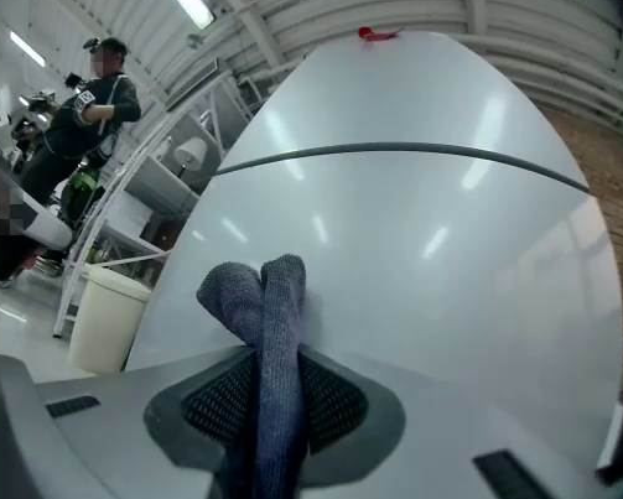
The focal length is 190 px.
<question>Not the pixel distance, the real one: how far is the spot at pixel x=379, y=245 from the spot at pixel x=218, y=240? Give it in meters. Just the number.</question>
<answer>0.160</answer>
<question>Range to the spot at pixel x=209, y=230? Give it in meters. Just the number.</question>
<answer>0.203</answer>
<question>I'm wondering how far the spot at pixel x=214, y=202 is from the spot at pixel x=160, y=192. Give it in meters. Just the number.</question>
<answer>1.244</answer>
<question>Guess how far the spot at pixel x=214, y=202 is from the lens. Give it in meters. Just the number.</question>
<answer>0.228</answer>
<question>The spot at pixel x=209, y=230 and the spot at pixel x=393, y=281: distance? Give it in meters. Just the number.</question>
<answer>0.198</answer>
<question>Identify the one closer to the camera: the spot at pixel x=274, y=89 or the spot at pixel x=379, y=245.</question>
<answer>spot at pixel x=379, y=245</answer>
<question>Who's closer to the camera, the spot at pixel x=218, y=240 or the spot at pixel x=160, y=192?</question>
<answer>spot at pixel x=218, y=240</answer>
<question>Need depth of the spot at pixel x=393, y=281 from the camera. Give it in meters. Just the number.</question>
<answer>0.120</answer>
